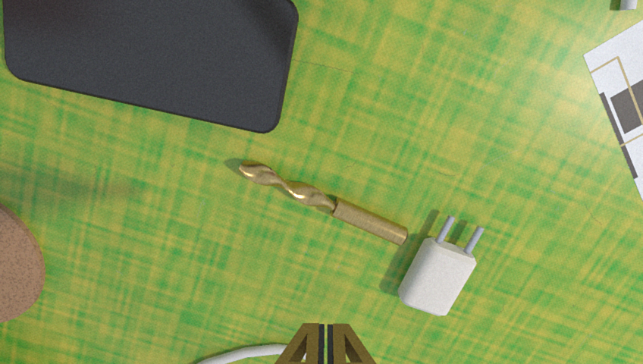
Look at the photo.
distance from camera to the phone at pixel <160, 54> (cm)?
20
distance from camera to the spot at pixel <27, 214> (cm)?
24
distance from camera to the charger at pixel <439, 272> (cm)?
23
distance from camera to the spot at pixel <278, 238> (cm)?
24
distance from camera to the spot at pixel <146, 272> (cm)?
25
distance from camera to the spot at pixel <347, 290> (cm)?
25
